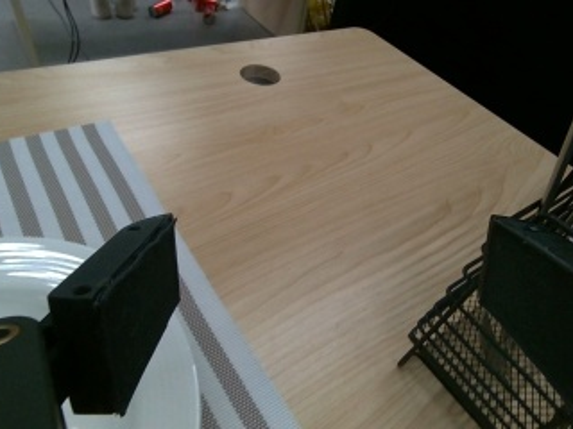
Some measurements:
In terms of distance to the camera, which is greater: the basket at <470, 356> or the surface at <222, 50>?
The surface at <222, 50>.
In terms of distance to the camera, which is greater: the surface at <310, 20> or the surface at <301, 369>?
The surface at <310, 20>.
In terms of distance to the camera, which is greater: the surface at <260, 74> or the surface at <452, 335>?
The surface at <260, 74>.
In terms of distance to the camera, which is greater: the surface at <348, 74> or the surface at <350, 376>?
The surface at <348, 74>.
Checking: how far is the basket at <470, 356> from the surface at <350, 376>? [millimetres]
Roughly 86 millimeters.
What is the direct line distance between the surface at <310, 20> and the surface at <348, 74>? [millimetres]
Roughly 1811 millimeters.
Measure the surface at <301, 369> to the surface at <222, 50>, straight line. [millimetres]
Roughly 411 millimeters.
